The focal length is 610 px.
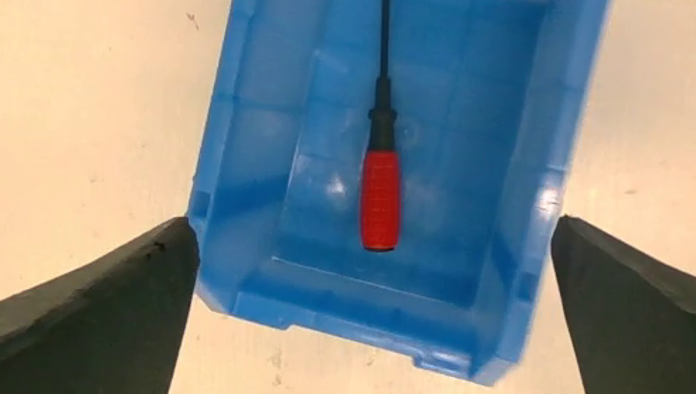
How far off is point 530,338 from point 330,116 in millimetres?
175

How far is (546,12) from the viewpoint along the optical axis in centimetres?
33.3

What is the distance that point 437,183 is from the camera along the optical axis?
1.166 feet

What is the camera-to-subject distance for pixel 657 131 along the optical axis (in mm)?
331

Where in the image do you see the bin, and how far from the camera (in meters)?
[248,97], 0.275 meters

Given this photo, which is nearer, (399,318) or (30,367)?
(30,367)

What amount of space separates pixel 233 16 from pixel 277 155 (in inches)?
3.93

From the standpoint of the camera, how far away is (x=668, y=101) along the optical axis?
0.329m

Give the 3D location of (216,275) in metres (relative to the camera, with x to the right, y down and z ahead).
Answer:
(-0.061, 0.037, 0.293)

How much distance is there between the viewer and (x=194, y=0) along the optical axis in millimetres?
377

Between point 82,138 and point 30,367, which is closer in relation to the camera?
point 30,367

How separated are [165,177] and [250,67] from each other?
0.152 meters

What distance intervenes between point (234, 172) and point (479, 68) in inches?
6.10

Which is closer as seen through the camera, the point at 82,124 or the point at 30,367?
the point at 30,367

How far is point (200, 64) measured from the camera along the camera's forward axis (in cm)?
38.1

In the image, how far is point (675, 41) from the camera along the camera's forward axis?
32.5 cm

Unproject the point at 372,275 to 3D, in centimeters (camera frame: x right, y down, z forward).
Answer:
(1.5, 4.6, 36.7)

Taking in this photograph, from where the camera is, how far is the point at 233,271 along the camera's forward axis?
316mm
